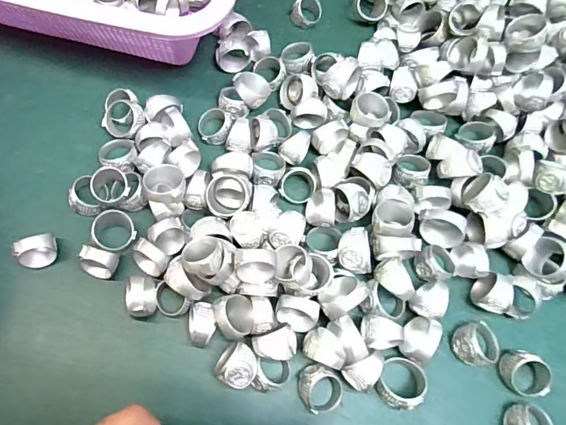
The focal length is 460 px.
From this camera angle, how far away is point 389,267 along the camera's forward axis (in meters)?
0.298

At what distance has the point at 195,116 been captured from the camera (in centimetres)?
33.3

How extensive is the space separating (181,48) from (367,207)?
0.171 metres

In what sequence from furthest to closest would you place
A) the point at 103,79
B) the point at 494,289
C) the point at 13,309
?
the point at 103,79
the point at 494,289
the point at 13,309

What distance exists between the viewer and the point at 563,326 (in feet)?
1.070

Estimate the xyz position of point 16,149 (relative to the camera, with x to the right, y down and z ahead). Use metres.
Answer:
(-0.192, -0.045, 0.305)

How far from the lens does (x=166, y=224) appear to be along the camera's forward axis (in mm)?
283

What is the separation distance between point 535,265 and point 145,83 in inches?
11.78

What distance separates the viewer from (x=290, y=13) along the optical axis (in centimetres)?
37.8

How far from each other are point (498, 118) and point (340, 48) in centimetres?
12.7

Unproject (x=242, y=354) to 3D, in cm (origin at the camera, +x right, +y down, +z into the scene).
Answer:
(-2.4, 8.0, 26.6)

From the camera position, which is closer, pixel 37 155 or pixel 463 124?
pixel 37 155

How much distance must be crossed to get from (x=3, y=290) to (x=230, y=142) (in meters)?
0.176

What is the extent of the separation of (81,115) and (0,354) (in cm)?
17.1

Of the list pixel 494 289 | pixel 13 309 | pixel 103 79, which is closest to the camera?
pixel 13 309

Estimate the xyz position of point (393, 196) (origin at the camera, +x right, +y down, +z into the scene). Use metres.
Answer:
(0.070, -0.011, 0.313)

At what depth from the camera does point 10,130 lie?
31.0 cm

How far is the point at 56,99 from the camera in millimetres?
327

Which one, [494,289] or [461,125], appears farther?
[461,125]

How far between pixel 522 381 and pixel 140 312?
235mm

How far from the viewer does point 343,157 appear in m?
0.318

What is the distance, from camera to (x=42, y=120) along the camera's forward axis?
0.318 m
